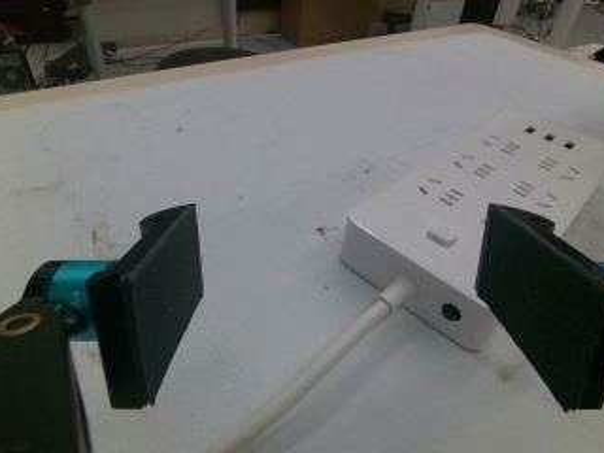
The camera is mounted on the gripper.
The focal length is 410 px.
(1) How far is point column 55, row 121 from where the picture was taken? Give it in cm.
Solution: 31.8 cm
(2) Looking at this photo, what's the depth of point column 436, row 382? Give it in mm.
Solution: 174 mm
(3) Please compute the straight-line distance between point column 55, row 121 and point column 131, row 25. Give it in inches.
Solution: 62.0 in
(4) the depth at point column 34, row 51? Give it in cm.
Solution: 212.2 cm
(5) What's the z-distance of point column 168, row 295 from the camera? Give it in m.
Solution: 0.085 m
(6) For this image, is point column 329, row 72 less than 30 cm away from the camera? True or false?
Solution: False
